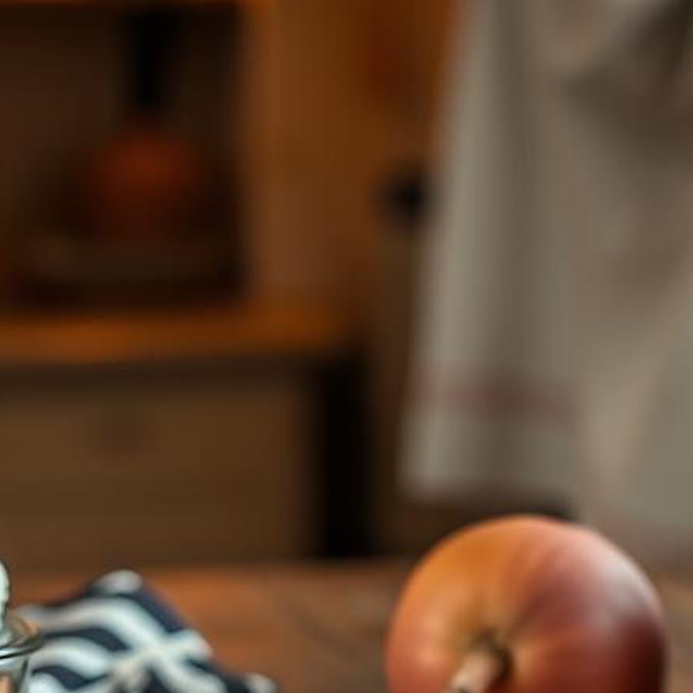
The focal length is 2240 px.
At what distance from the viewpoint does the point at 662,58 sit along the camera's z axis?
7.66 feet

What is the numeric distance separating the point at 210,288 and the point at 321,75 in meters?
0.49

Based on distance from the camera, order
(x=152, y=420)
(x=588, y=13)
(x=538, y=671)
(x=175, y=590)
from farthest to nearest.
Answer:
(x=152, y=420) → (x=588, y=13) → (x=175, y=590) → (x=538, y=671)

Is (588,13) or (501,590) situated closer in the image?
(501,590)

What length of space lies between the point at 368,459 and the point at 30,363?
24.6 inches

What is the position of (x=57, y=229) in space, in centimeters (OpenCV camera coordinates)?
(-54, -22, 416)

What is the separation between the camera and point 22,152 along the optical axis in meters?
4.14

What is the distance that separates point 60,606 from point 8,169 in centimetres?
295

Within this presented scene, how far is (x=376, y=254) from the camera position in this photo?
366cm

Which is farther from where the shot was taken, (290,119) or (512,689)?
(290,119)

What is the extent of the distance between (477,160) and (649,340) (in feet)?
1.18

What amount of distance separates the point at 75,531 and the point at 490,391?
106 centimetres

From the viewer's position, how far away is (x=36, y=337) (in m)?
3.54

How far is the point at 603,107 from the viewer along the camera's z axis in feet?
7.95

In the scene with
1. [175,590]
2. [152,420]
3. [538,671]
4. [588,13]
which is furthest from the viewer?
[152,420]

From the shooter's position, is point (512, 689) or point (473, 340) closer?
point (512, 689)

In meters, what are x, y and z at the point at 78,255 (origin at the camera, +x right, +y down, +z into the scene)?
(-0.46, -0.16, 3.86)

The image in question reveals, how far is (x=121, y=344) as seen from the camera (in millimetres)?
3486

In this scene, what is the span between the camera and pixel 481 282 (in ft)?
8.63

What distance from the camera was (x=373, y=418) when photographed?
3663mm

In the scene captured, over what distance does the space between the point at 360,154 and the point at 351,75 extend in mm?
135

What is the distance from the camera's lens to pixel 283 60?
3.86m

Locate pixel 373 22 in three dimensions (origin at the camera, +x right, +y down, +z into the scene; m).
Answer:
(0.05, -0.56, 3.88)
